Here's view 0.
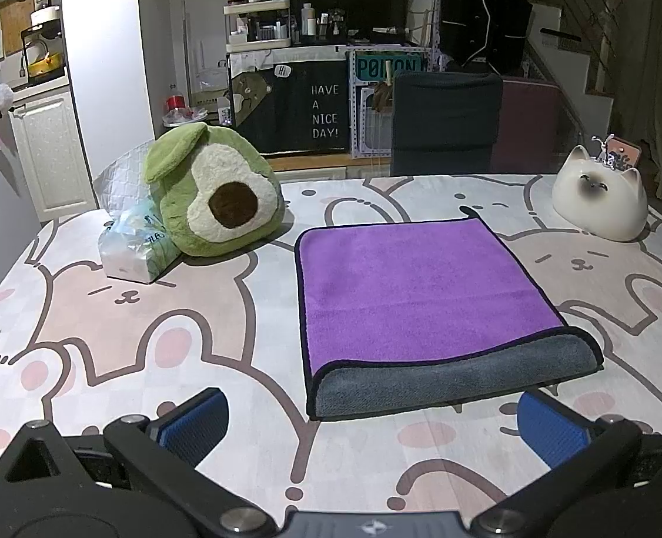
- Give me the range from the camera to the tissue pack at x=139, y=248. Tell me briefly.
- Somewhere near 52.9 centimeters.
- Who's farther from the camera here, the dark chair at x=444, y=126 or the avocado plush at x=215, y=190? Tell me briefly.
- It would be the dark chair.
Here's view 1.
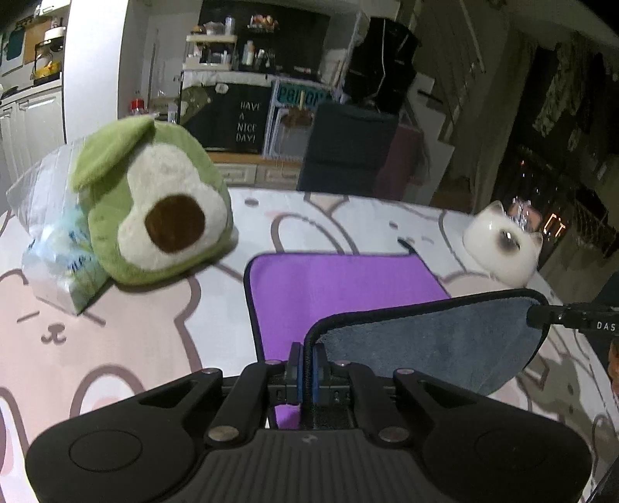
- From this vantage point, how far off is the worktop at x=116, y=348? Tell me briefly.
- Maybe 23.1 centimeters.
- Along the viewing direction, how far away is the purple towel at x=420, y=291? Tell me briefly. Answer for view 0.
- Around 50.9 centimeters.
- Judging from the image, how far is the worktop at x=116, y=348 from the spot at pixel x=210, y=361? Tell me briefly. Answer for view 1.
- 9.8 centimeters
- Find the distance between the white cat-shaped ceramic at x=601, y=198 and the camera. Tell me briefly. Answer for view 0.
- Roughly 58.6 centimeters from the viewpoint.
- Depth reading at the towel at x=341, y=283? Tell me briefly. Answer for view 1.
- Its depth is about 36.4 centimeters.
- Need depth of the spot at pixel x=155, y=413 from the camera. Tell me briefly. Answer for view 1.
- 6.3 centimeters or so.
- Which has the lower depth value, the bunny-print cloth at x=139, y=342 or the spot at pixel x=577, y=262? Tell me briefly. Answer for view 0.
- The bunny-print cloth at x=139, y=342 is closer.
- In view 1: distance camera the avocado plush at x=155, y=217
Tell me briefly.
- It's 25.7 centimeters away.
